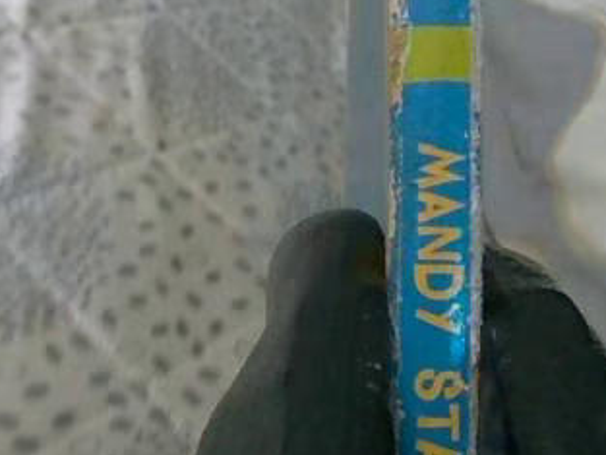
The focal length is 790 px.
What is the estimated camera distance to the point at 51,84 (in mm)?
399

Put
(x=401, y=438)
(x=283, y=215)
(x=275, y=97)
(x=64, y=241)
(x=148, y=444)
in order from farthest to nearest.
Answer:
(x=275, y=97) > (x=283, y=215) > (x=64, y=241) > (x=148, y=444) > (x=401, y=438)

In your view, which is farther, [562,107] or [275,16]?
[275,16]

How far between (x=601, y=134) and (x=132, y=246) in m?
0.24

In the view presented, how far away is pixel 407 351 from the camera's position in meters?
0.06

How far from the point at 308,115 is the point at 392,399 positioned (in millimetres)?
426

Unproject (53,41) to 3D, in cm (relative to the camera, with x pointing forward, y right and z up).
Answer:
(42.2, -13.1, 9.8)

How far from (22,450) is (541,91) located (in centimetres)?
33.1

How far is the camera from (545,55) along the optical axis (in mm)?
459

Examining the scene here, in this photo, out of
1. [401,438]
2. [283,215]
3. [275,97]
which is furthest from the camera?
[275,97]

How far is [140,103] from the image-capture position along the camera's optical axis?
41.8 cm

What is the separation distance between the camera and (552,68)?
1.474ft

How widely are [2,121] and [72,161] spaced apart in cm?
3.6

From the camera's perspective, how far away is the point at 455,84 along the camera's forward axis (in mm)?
67

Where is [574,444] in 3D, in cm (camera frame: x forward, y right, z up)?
(5.7, 2.0, -1.6)

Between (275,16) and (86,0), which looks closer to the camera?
(86,0)

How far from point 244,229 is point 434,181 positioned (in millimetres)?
323

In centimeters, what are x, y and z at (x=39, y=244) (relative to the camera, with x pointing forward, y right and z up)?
(32.8, -10.6, -0.7)

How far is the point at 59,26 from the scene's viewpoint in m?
0.43

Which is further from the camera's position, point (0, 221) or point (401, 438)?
point (0, 221)

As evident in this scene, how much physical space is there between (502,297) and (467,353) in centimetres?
1.0

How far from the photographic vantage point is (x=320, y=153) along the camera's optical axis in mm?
458

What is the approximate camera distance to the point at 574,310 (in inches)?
2.84
